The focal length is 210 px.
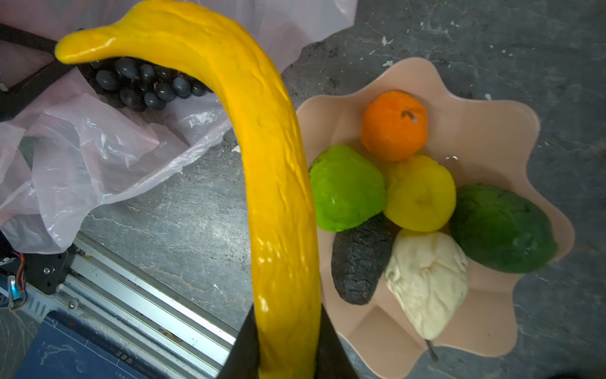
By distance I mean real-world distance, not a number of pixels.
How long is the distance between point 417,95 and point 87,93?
29.6 cm

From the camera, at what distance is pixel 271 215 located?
0.224ft

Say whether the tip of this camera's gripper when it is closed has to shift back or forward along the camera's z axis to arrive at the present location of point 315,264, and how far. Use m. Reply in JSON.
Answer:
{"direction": "back", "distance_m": 0.023}

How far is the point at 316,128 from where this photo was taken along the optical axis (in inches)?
7.83

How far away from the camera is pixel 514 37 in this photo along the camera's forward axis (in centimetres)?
22.7

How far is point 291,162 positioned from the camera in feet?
0.230

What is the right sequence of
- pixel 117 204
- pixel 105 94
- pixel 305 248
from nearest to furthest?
pixel 305 248 → pixel 105 94 → pixel 117 204

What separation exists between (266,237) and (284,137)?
0.031 metres

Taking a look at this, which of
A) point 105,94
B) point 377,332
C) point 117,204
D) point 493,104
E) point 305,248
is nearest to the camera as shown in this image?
point 305,248

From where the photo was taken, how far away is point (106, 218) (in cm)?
28.7

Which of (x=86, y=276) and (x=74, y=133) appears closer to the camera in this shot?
(x=74, y=133)

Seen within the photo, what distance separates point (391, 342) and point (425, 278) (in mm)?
72

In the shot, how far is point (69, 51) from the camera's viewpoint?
100 millimetres

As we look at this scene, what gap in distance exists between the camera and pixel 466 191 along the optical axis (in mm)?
185

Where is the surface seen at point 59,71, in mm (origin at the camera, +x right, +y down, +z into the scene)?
(-203, -99, 187)

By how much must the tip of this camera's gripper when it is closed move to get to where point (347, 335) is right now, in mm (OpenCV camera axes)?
(56, 79, 107)

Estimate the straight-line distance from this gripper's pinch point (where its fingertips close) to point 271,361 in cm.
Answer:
2.8

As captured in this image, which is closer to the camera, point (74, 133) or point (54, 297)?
point (74, 133)

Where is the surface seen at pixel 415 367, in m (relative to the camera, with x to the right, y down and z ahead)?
(0.148, 0.194, 0.248)

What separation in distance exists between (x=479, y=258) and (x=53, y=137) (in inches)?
14.95

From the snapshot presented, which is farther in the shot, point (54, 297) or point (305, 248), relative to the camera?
point (54, 297)

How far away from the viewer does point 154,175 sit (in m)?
0.173

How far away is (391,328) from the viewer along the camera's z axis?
0.676 ft

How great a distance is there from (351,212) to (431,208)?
0.235 feet

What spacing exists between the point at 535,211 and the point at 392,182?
0.097 meters

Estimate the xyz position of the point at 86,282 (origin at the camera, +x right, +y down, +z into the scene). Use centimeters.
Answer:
(-28.1, 11.9, 29.2)

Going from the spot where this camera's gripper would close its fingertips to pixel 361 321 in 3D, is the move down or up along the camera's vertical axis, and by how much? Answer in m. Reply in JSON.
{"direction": "down", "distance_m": 0.072}
